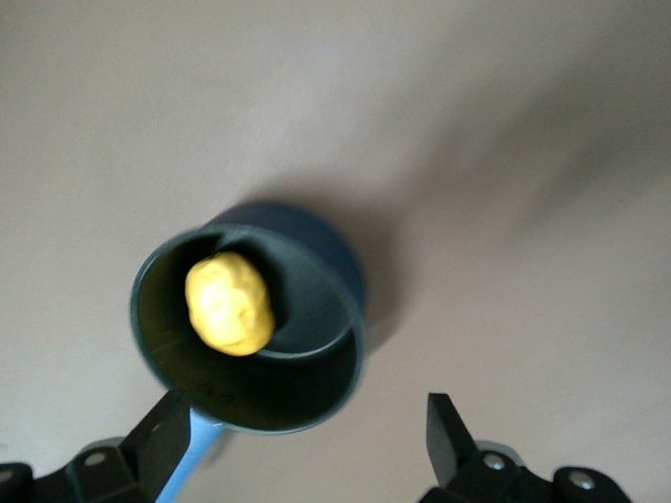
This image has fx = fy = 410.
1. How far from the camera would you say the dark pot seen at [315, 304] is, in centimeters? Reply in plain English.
The distance between the lens and the dark pot seen at [315, 304] is 35.5 centimeters.
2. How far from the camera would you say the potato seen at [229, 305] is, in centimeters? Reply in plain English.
The distance between the lens and the potato seen at [229, 305] is 29.6 centimeters.
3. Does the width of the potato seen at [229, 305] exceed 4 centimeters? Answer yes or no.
Yes
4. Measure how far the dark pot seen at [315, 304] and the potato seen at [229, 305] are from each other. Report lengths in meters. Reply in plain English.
From the dark pot seen at [315, 304] to the potato seen at [229, 305] it is 0.084 meters.
